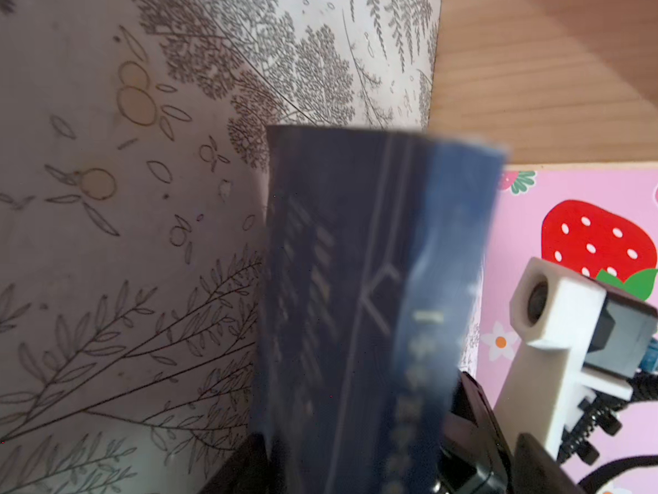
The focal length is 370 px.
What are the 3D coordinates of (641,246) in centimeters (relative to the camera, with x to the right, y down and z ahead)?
(48.5, 0.0, 49.9)

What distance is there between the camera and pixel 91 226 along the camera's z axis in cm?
11.2

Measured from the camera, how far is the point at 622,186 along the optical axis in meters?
0.521

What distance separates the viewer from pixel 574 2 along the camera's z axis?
0.853ft

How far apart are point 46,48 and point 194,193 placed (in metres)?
0.050

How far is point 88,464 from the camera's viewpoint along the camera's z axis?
11.6 centimetres

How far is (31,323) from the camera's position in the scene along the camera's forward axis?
0.103m

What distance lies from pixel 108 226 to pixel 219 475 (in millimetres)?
71

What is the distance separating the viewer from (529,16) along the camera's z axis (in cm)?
28.1

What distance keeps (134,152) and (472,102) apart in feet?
0.887

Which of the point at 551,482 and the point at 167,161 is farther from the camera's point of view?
the point at 167,161

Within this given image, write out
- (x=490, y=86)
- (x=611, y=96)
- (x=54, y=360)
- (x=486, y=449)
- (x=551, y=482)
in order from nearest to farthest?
(x=551, y=482) → (x=54, y=360) → (x=486, y=449) → (x=611, y=96) → (x=490, y=86)

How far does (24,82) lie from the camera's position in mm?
99

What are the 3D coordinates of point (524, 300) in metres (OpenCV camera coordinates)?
(0.094, 0.024, 0.164)

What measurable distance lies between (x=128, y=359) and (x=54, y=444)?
0.024 metres

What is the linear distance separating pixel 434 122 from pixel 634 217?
1.419 feet

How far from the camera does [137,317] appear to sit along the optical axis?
0.124 meters

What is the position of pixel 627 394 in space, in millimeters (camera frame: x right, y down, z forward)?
(120, 56, 132)

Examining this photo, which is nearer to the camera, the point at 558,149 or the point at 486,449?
the point at 486,449

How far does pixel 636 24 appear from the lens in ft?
0.760

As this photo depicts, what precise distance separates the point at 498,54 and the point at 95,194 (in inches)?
12.11

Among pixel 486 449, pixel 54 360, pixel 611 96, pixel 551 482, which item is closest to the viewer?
pixel 551 482

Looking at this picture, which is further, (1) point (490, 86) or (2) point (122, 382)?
(1) point (490, 86)
